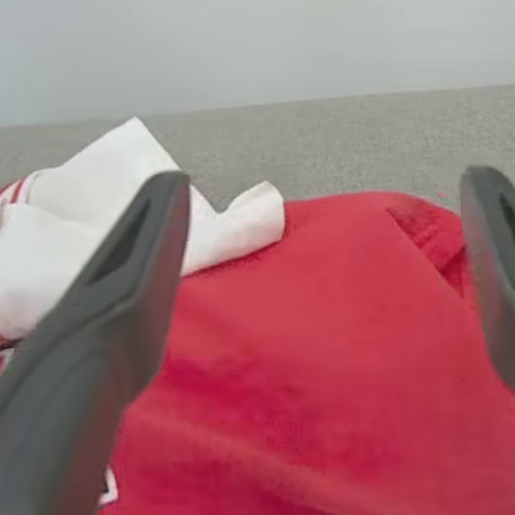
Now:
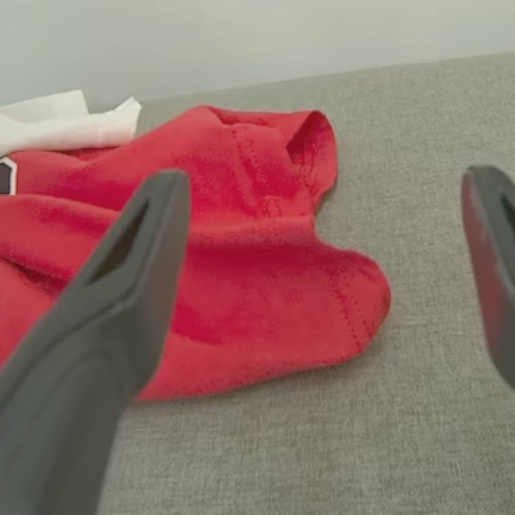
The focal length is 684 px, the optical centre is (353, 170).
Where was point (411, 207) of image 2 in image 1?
hidden
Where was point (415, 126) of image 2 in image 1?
[367, 163]
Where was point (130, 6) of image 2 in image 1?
[103, 21]
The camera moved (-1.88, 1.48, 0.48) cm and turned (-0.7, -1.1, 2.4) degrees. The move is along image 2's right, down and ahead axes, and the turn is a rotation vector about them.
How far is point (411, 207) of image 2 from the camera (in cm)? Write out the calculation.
Match in image 1: hidden, so can't triangulate
Depth by eye ≈ 30.3 cm
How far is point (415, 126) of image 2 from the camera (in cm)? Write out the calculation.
Match in image 1: (367, 163)
Lens distortion: small
Without the rotation = (367, 163) rotated by (0.7, 1.1, -2.4) degrees = (380, 154)
Parallax in x = 380 − 415 = -35 px
Pixels from centre = 380 − 353 = 27 px
Depth = (focal length × move right − pixels from centre × move ahead) / parallax = (684 × (-1.88) − 27 × 0.48) / (-35) = (-1285.92 − 12.96) / (-35) = -1298.88 / (-35) = 37.1 cm
